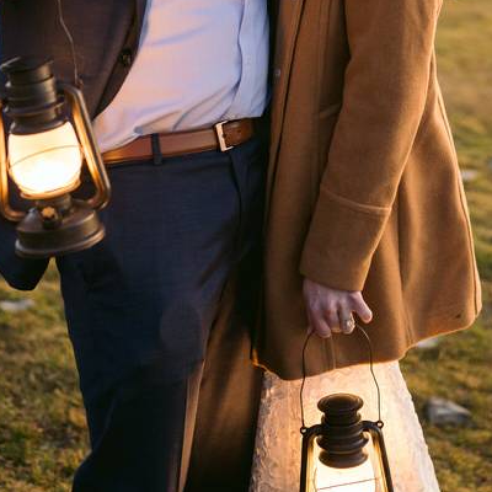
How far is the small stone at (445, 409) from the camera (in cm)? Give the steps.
Opposite edges: (424, 413), (471, 413)
Real size ~ 21.5 cm
Size in pixels = 471 - 424 = 47 px
Focal length ~ 940 px
Distance from the camera = focal length * real size / size in pixels = 940 * 21.5 / 47 = 430.0 cm
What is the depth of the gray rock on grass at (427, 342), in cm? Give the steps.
Opposite edges: (415, 347), (441, 339)
Real size ~ 14.8 cm
Size in pixels = sqrt((441 - 415)**2 + (347 - 339)**2) = 27 px
Distance from the camera = focal length * real size / size in pixels = 940 * 14.8 / 27 = 515.3 cm
